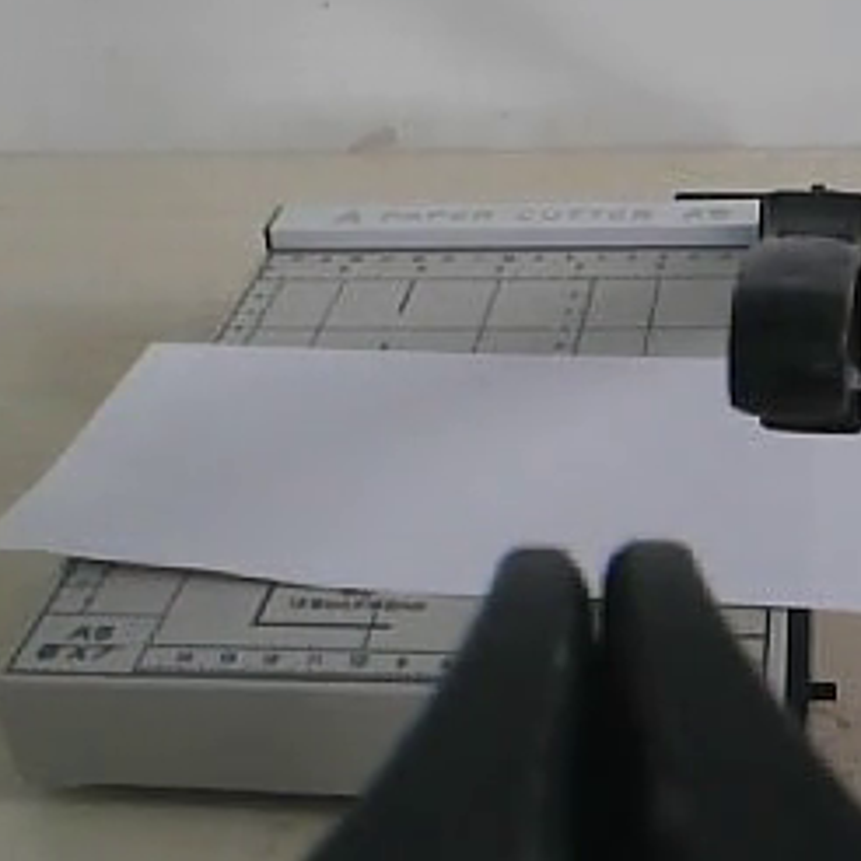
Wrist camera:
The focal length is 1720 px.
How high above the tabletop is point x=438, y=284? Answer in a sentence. Relative to the tabletop, the height of point x=438, y=284 is 4.0 centimetres.
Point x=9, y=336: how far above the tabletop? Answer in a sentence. Relative to the tabletop, the height of point x=9, y=336 is 0.0 centimetres.
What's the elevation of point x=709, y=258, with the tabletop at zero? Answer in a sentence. Measured up from the tabletop, point x=709, y=258 is at 4.1 centimetres.
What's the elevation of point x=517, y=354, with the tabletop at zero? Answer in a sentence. Measured up from the tabletop, point x=517, y=354 is at 4.0 centimetres.
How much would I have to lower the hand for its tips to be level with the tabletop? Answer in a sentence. The fingertips are 21.3 centimetres off the tabletop.
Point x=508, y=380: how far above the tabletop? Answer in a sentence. Point x=508, y=380 is 3.9 centimetres above the tabletop.
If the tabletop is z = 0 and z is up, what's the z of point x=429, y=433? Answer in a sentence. Relative to the tabletop, the height of point x=429, y=433 is 4.0 centimetres.
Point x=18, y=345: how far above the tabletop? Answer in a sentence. Point x=18, y=345 is 0.0 centimetres above the tabletop.
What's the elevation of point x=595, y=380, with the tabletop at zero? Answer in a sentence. Relative to the tabletop, the height of point x=595, y=380 is 3.9 centimetres.
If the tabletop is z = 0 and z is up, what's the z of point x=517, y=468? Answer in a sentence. Measured up from the tabletop, point x=517, y=468 is at 3.9 centimetres.
